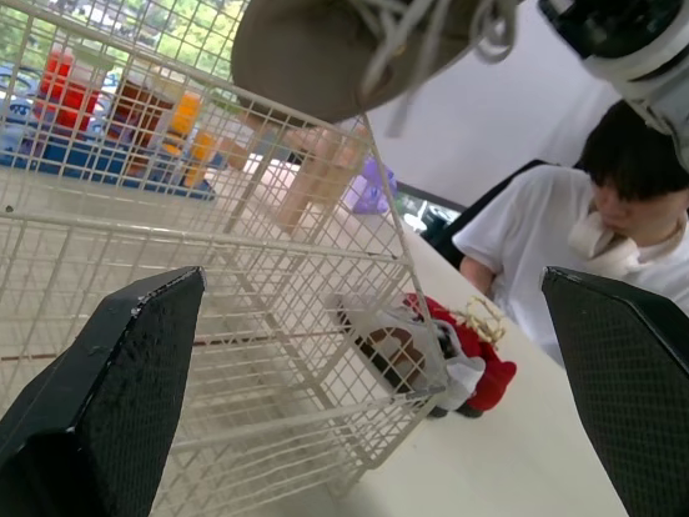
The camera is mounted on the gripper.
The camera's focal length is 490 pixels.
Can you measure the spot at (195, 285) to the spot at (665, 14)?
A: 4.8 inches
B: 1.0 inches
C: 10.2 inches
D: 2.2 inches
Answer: C
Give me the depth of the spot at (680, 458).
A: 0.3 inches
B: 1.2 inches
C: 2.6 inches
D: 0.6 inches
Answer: C
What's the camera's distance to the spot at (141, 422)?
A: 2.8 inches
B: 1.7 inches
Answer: A
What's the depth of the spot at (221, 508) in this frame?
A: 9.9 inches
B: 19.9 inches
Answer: A
